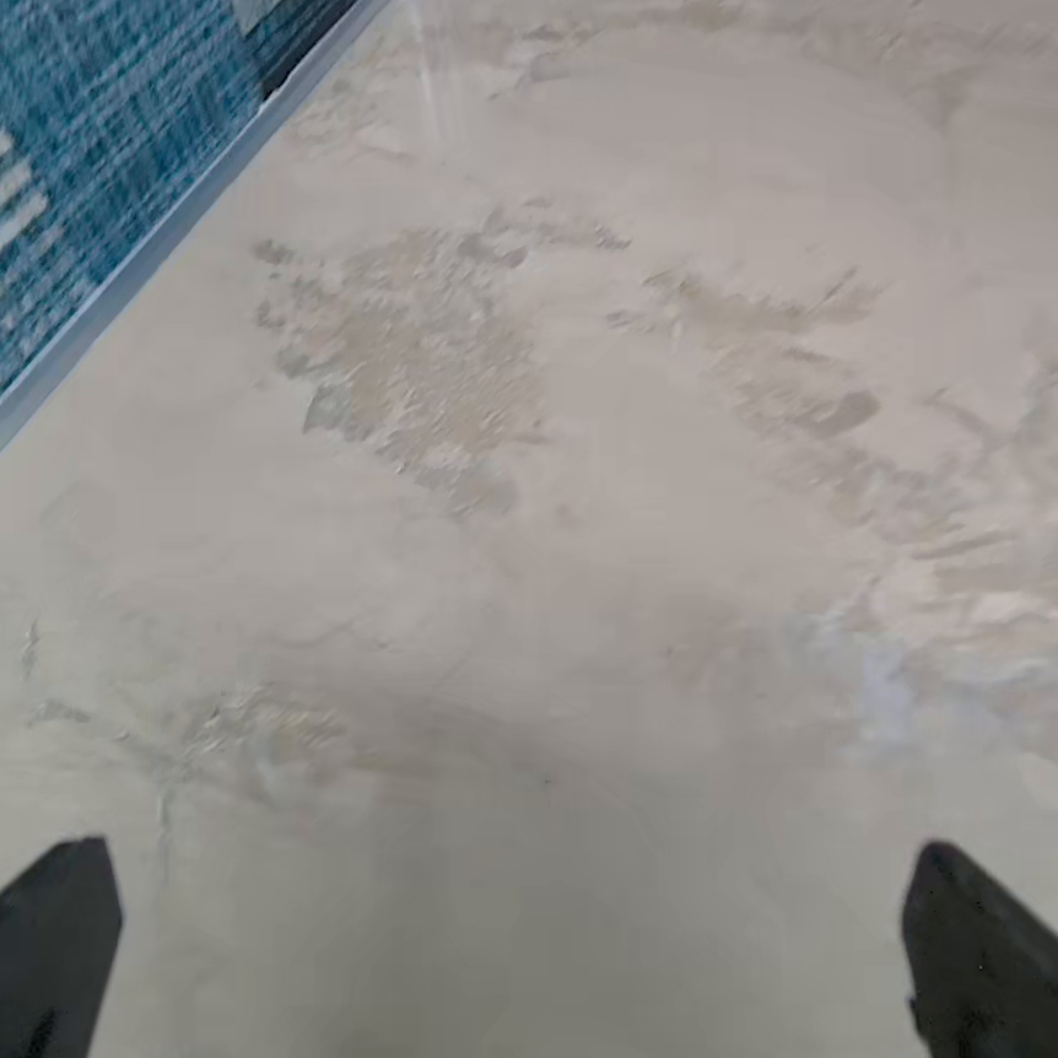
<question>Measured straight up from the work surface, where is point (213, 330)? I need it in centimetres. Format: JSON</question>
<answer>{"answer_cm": 0.0}</answer>
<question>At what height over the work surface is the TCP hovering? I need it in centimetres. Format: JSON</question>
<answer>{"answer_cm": 9.1}</answer>
